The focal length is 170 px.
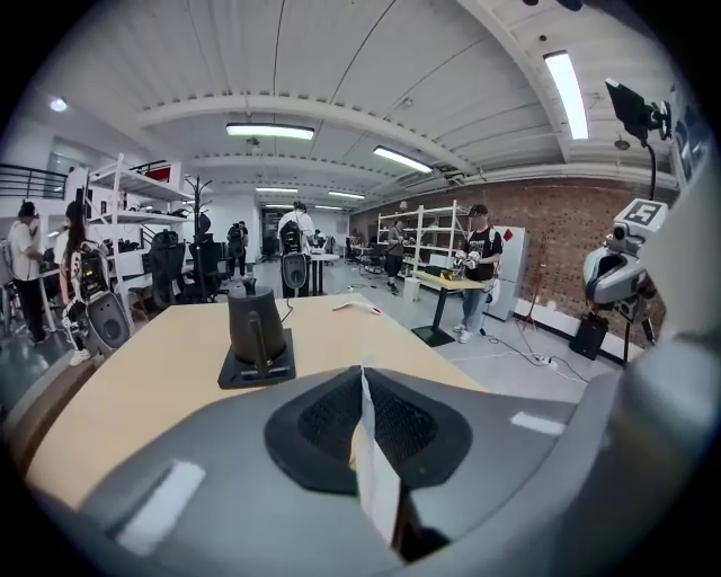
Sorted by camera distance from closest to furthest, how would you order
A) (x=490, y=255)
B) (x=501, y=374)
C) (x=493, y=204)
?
(x=501, y=374), (x=490, y=255), (x=493, y=204)

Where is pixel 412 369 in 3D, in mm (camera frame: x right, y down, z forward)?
(138, 212, 399)

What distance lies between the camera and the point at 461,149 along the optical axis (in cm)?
229.8

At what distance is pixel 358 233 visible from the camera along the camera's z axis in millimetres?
5601

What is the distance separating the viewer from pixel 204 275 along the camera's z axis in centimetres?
162.6

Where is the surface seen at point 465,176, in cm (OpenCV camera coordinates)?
(229.1, -236.9, 291.3)

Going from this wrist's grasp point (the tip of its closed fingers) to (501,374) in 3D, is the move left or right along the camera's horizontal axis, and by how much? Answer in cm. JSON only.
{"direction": "right", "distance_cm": 138.6}

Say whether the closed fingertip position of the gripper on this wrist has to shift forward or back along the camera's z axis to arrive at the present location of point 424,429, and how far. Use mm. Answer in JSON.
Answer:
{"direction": "back", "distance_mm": 52}

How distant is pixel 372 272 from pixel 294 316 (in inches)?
185.85

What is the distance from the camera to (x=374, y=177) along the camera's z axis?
4037mm

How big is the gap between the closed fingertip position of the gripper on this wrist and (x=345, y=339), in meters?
0.426

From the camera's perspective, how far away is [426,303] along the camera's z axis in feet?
9.995

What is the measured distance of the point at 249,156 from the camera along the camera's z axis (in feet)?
9.040

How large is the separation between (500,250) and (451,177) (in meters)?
2.581

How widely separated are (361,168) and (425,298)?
3.531 m

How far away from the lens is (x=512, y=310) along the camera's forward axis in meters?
2.330

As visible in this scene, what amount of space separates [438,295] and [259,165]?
16.258 feet

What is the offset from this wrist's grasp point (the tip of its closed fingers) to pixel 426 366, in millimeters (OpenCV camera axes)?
(169, 159, 296)

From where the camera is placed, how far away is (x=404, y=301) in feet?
10.220

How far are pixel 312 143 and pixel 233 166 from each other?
1.904 meters

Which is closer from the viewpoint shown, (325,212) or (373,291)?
(373,291)

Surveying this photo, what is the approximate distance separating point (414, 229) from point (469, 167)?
193.4 cm

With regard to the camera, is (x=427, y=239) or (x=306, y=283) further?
(x=427, y=239)

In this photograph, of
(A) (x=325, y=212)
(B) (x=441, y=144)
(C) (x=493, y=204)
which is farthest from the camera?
(A) (x=325, y=212)

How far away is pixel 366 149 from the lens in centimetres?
284.1

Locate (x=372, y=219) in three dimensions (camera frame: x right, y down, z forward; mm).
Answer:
(449, -2292, 5530)

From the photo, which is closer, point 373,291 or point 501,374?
point 501,374
